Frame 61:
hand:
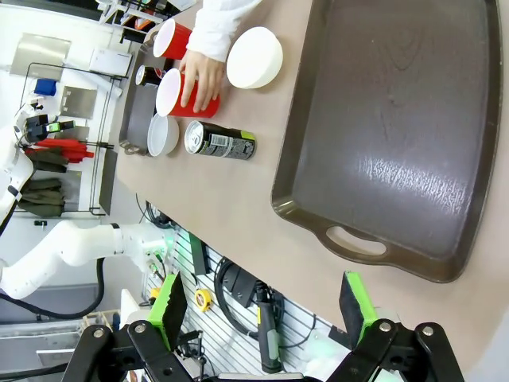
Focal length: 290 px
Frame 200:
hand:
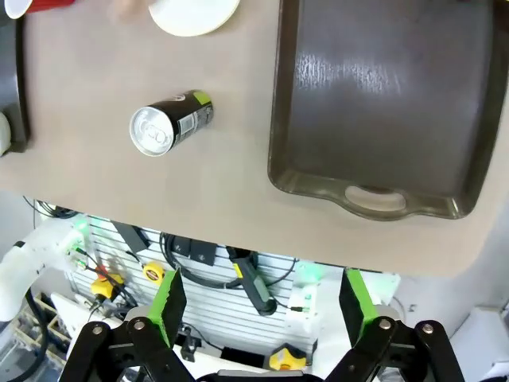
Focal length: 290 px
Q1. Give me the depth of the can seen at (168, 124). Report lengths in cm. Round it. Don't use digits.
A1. twenty-seven centimetres

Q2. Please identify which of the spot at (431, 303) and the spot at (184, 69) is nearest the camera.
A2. the spot at (184, 69)

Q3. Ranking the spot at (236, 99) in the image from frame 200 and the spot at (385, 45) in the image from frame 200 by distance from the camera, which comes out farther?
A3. the spot at (236, 99) in the image from frame 200

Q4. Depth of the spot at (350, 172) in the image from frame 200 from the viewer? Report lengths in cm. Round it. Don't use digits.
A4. thirty-six centimetres

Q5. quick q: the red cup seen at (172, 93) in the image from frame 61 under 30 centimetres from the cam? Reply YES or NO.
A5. NO

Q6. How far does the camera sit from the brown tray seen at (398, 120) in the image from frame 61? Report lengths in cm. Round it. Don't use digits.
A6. thirty-two centimetres

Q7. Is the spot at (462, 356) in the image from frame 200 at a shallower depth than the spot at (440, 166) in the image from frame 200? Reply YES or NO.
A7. NO

